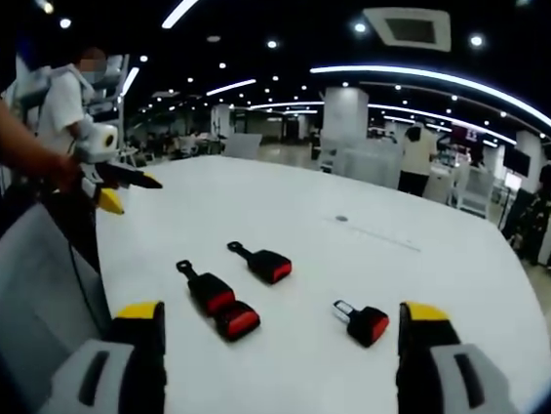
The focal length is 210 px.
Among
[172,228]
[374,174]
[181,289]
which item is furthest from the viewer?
[374,174]

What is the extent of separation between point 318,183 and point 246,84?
6098mm

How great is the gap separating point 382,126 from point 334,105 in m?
1.856

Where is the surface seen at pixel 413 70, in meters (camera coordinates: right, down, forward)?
(2.794, -2.788, 2.742)

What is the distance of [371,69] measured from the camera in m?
3.548

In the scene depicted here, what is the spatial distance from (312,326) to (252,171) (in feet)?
3.478

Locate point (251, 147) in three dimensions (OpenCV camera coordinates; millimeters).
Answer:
(-204, -499, 1678)

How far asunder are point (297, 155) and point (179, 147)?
3.387m

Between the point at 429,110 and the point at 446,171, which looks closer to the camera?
the point at 446,171

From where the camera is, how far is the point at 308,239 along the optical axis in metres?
0.475

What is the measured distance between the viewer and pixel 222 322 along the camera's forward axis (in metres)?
0.219

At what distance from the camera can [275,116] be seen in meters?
6.106

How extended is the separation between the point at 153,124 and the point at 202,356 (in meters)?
7.010

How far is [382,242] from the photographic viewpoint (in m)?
0.466

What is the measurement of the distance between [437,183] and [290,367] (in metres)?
3.122

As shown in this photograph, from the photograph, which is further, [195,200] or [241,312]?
[195,200]

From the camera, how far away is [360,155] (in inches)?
50.60

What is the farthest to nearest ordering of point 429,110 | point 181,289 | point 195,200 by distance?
point 429,110 → point 195,200 → point 181,289

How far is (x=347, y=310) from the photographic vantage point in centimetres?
26.5

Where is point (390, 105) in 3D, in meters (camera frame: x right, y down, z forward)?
(3.687, -3.277, 5.271)

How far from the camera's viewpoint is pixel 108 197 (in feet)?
0.736

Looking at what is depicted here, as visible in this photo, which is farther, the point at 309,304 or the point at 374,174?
the point at 374,174

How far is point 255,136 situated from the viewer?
1.695m
